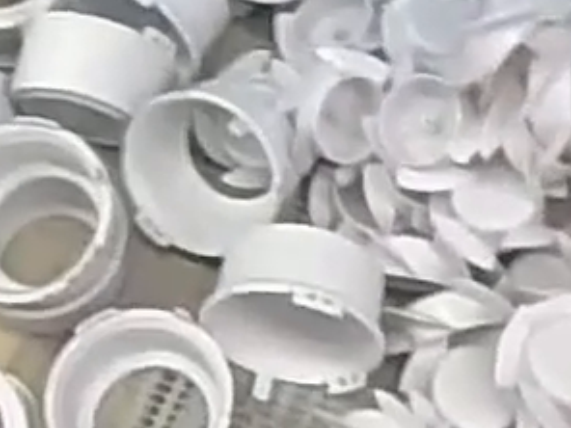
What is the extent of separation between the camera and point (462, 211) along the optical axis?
0.389 m

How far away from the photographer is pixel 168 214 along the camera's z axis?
412 mm

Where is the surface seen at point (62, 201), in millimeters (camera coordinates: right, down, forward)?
(-74, -4, 429)

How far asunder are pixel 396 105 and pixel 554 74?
57mm

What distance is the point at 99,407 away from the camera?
39.3 cm

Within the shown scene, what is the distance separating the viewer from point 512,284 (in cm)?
39.5

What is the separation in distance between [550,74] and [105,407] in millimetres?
166

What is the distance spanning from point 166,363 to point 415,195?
93 mm

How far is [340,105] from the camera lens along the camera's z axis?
1.339ft

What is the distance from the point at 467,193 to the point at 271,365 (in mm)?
80

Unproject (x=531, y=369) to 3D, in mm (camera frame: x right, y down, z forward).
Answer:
(69, 43, 363)

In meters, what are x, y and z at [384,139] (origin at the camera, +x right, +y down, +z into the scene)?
(0.031, -0.023, 0.403)

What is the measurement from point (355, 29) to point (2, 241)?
135 millimetres

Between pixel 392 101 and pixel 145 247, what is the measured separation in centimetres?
9.2

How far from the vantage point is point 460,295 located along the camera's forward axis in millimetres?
382

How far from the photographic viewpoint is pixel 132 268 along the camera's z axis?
415mm

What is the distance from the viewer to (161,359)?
15.72 inches

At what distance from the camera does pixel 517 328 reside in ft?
1.202
